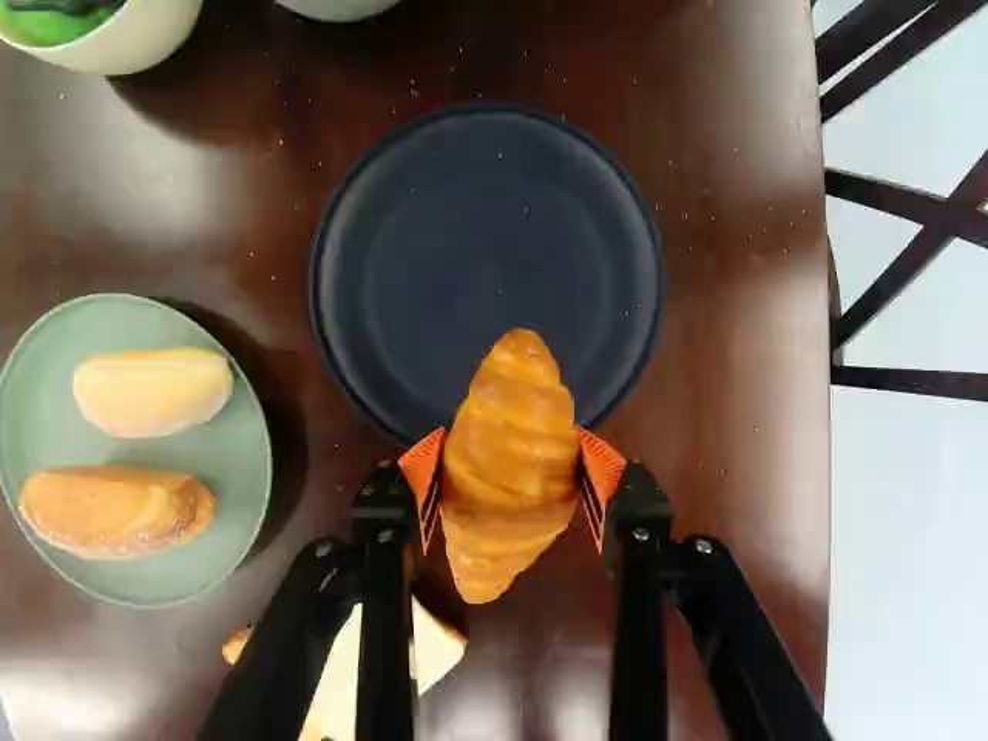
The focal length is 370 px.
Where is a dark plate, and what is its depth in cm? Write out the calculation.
Pixel: (488, 219)
Edges: (310, 284), (659, 254)
Apparent size = √((659 - 310)² + (284 - 254)²) = 350 px
True size ≈ 25.4 cm
Depth = focal length · true size / apparent size = 370 · 25.4 / 350 = 26.9 cm
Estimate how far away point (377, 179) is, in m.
0.265
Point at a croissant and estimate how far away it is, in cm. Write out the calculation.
Pixel: (510, 456)
Edges: (442, 466), (575, 466)
Apparent size = 575 - 442 = 133 px
True size ≈ 5.9 cm
Depth = focal length · true size / apparent size = 370 · 5.9 / 133 = 16.4 cm
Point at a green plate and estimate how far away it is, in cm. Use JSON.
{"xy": [224, 451], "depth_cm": 29.6}
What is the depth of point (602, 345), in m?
0.274
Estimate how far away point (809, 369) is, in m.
0.273
